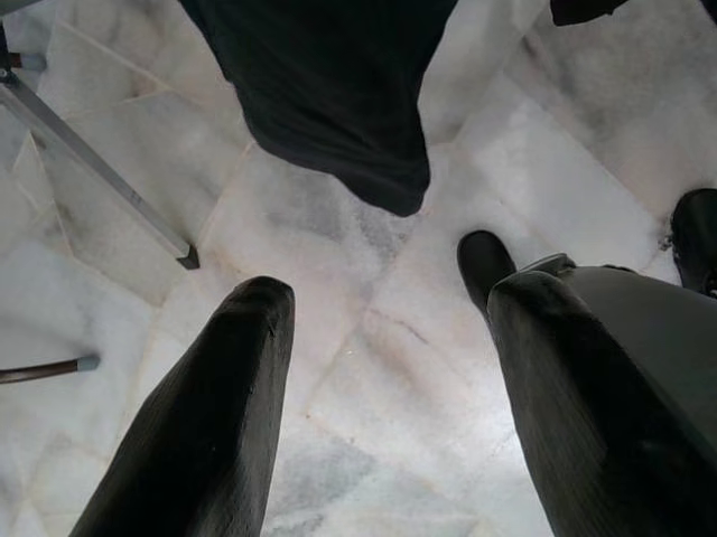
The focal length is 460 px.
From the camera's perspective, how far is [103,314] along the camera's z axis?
2.382 feet

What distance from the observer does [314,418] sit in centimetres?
69.6

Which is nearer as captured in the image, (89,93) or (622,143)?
(622,143)

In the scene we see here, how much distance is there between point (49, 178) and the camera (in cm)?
70.6

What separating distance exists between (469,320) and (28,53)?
2.537 ft

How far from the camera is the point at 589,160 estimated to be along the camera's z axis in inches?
23.66

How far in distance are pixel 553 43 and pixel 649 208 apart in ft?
0.828

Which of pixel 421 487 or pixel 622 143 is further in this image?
pixel 421 487

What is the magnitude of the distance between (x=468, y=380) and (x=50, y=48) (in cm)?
79.9

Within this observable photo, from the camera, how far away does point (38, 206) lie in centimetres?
71.5

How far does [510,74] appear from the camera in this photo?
0.600 metres

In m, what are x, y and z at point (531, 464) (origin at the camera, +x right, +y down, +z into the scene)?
(0.034, 0.040, 0.093)

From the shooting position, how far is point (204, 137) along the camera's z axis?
663mm

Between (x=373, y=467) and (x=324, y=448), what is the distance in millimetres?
81

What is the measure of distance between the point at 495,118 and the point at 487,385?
37.4 centimetres

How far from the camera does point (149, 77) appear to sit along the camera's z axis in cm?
66.5

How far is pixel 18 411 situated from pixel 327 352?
56.2cm

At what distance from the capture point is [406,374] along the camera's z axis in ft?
2.191

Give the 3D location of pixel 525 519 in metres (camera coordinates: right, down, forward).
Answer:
(0.242, 0.374, 0.675)

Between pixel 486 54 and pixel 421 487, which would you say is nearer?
pixel 486 54

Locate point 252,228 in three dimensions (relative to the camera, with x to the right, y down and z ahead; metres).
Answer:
(-0.164, -0.061, 0.670)
